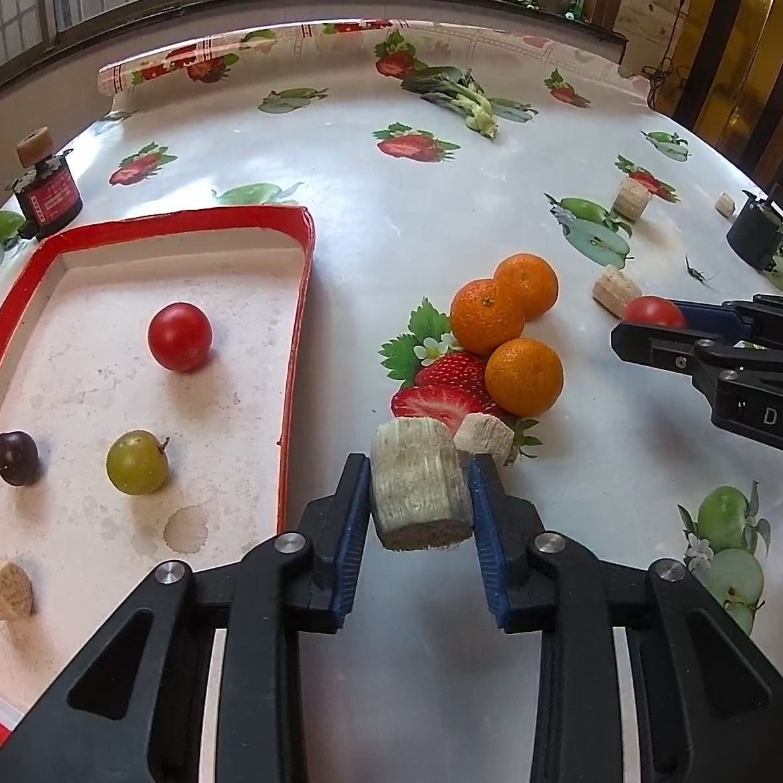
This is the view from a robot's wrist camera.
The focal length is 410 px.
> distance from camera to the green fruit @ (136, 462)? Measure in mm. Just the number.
125
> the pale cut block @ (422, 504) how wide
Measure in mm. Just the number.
25
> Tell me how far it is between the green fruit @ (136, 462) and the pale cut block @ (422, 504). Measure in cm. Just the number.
11.2
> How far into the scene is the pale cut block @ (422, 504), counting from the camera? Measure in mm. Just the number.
100
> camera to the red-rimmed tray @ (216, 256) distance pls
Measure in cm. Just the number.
22.0
